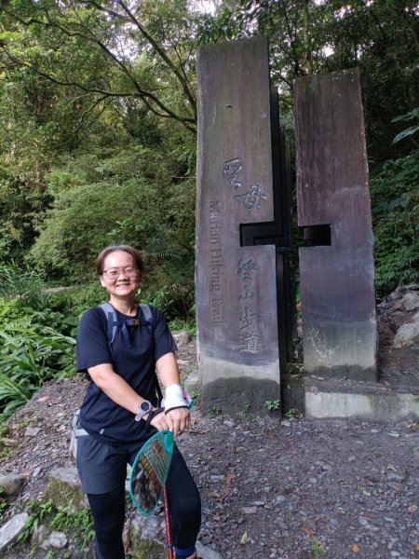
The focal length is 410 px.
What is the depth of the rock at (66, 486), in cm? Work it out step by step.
Endpoints: (45, 496), (86, 496)
True size ≈ 26.5 cm
Size in the image = 86 − 45 = 41 px
Depth = focal length × true size ÷ size in the image = 410 × 26.5 ÷ 41 = 265.0 cm
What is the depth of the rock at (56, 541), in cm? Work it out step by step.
Endpoints: (42, 541), (68, 542)
True size ≈ 15.2 cm
Size in the image = √((68 − 42)² + (542 − 541)²) = 26 px
Depth = focal length × true size ÷ size in the image = 410 × 15.2 ÷ 26 = 239.7 cm
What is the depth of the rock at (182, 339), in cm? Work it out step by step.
Endpoints: (174, 340), (190, 334)
True size ≈ 26.4 cm
Size in the image = √((190 − 174)² + (340 − 334)²) = 17 px
Depth = focal length × true size ÷ size in the image = 410 × 26.4 ÷ 17 = 636.7 cm
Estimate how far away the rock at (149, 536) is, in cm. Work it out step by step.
Endpoints: (151, 515), (150, 558)
True size ≈ 23.3 cm
Size in the image = √((151 − 150)² + (558 − 515)²) = 43 px
Depth = focal length × true size ÷ size in the image = 410 × 23.3 ÷ 43 = 222.2 cm
